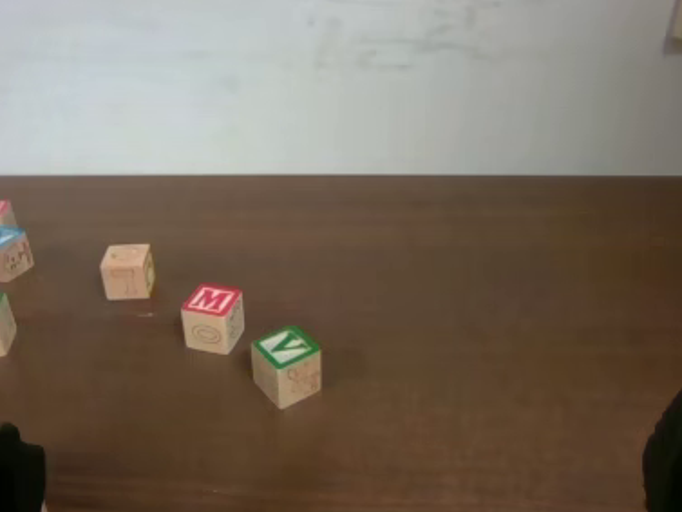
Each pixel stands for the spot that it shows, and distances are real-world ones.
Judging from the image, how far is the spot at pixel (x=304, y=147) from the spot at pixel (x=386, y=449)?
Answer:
approx. 377 mm
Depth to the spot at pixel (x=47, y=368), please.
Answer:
approx. 360 mm
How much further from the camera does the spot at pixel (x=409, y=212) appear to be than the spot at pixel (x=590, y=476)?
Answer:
approx. 253 mm
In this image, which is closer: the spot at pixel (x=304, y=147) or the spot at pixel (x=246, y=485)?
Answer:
the spot at pixel (x=246, y=485)
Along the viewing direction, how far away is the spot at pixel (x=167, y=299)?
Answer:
approx. 427 mm
